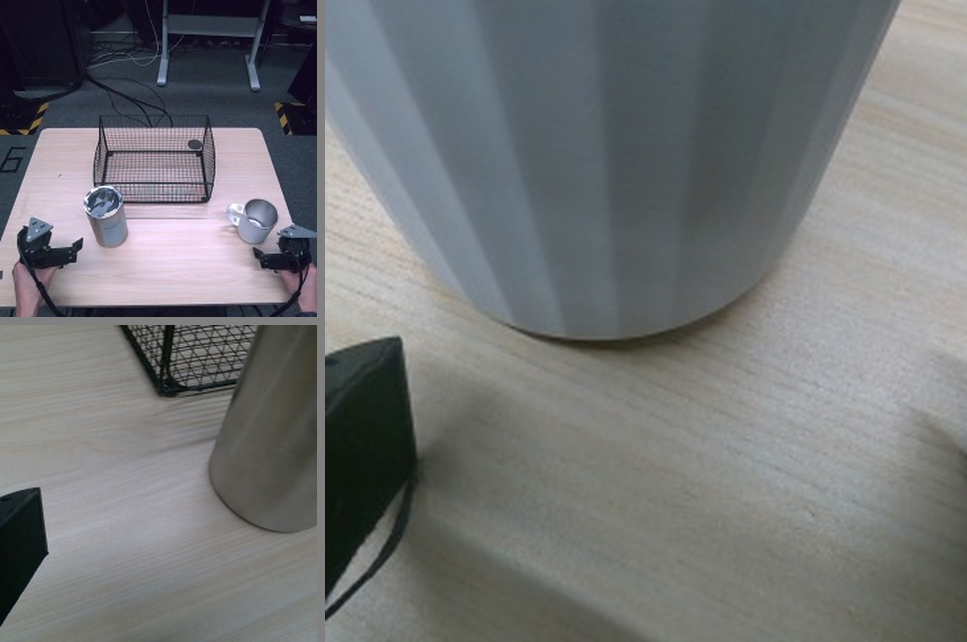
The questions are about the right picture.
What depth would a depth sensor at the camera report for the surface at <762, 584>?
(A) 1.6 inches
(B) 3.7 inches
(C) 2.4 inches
B
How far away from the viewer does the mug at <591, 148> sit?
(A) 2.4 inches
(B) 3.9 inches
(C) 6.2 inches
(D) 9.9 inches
A
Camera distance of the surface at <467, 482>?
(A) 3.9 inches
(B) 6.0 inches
A
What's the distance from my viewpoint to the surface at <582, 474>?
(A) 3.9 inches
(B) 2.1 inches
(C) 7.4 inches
A
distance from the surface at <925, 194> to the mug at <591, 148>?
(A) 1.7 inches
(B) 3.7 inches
B
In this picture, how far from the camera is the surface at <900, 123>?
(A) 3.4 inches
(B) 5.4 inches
B
